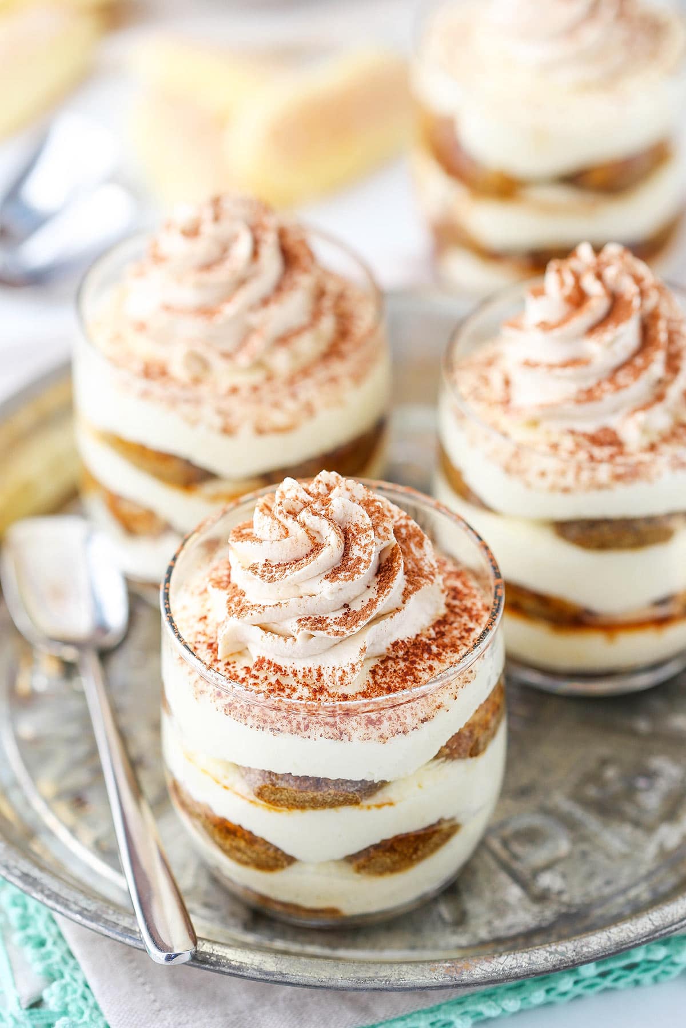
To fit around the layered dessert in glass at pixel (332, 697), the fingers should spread 2.9 inches.
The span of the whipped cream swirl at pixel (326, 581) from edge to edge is 1.9 inches.
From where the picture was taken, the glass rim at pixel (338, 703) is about 15.3 inches away.
